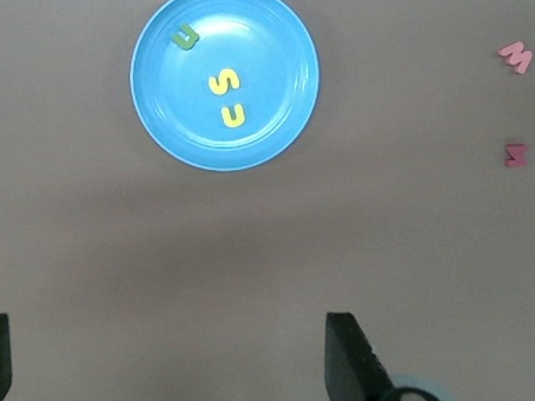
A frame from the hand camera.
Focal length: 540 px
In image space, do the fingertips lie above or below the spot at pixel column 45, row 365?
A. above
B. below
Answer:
A
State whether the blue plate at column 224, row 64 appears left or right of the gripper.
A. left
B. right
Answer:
B
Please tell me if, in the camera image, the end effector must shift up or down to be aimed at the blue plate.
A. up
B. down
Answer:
A
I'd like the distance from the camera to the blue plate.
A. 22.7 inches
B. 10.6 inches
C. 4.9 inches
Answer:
A
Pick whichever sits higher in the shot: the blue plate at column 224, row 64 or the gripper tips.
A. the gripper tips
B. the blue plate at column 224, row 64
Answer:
B
